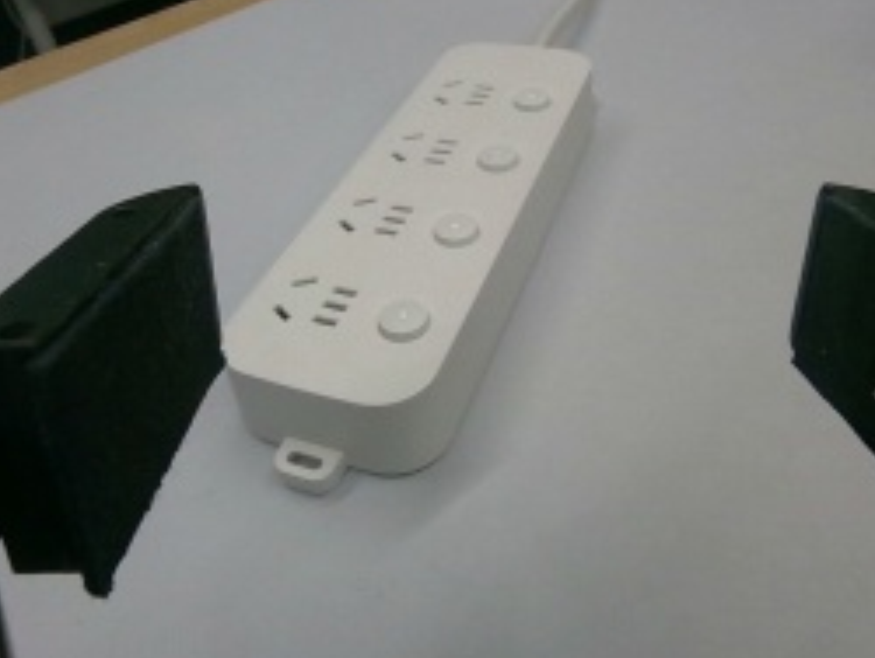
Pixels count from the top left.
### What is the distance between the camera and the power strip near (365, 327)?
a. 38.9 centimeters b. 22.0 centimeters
b.

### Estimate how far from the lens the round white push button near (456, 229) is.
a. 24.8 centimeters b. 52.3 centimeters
a.

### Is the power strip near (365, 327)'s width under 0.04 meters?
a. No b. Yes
a.

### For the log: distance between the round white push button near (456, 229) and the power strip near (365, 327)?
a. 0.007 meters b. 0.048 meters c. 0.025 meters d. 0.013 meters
b.

